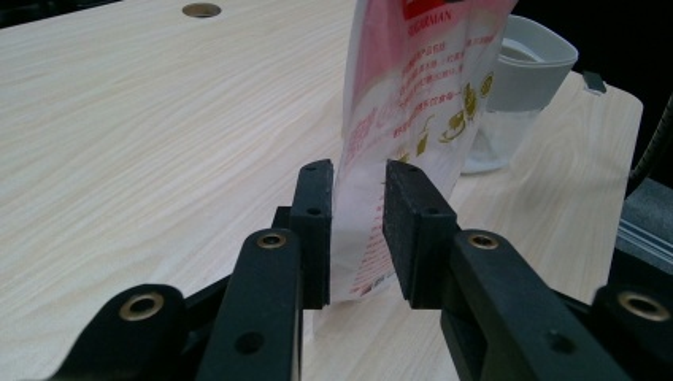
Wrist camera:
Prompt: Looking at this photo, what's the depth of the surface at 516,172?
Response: About 304 mm.

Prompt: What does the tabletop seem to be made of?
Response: Light wood or wood-look laminate

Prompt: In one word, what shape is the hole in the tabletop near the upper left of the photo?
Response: Round

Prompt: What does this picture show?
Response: A black two-fingered gripper is around a pink and white printed packet on a light wooden table, with a pale container behind it.

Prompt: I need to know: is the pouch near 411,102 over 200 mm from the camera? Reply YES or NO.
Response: NO

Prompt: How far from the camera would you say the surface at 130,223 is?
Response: It's 225 mm away.

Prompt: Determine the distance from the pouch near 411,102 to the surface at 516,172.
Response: It's about 236 mm.

